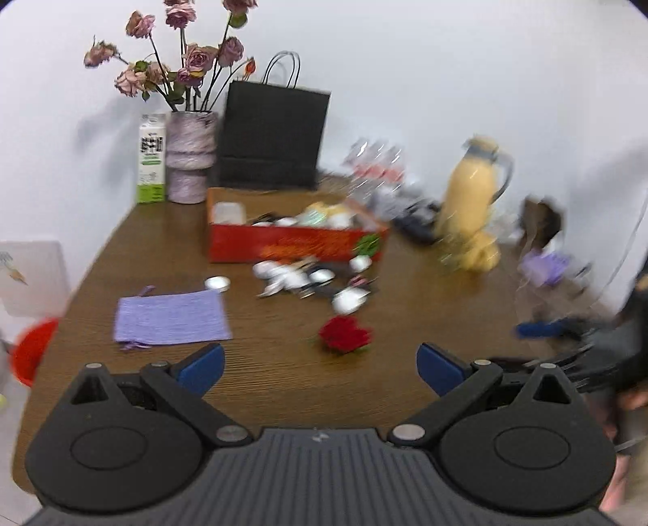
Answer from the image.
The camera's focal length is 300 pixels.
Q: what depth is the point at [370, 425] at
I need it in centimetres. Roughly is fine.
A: Somewhere near 27 centimetres.
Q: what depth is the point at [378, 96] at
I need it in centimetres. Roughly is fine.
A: Somewhere near 80 centimetres.
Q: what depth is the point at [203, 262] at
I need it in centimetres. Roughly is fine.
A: Somewhere near 48 centimetres.
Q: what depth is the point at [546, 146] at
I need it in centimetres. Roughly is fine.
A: Somewhere near 106 centimetres.
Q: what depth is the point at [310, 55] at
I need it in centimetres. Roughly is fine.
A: Somewhere near 69 centimetres.
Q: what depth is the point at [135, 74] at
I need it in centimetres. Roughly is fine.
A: Somewhere near 43 centimetres.
